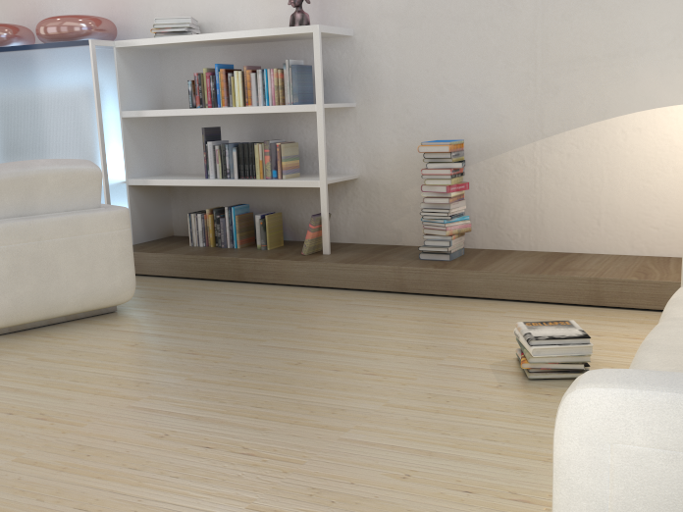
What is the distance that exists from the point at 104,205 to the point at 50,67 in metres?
1.61

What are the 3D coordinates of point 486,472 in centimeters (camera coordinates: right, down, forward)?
(43, 64, 255)

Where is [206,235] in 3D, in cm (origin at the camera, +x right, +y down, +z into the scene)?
(-93, -14, 604)

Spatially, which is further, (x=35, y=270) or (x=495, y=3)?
(x=495, y=3)

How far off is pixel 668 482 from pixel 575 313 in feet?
9.71

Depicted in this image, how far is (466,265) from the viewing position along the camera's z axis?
498 cm

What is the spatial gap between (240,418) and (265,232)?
2786mm

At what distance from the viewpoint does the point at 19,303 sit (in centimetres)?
440

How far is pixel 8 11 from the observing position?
7027mm

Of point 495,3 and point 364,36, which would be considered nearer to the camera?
point 495,3

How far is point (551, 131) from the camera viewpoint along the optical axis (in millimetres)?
5196

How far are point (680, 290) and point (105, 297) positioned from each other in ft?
9.70

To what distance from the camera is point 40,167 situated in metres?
4.50

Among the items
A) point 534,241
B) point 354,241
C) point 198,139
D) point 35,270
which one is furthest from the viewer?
point 198,139

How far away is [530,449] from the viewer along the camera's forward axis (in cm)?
270

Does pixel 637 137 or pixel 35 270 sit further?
pixel 637 137

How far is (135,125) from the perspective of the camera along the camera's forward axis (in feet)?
20.4

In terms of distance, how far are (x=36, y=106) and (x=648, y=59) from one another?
158 inches

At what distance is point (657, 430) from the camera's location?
1525mm

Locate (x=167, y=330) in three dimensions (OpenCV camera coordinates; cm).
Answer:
(-88, 38, 443)

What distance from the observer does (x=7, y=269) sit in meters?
4.34

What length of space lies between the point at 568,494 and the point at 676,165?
371 centimetres

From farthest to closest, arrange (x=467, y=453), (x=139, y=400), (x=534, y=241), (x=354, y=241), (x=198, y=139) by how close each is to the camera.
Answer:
(x=198, y=139)
(x=354, y=241)
(x=534, y=241)
(x=139, y=400)
(x=467, y=453)
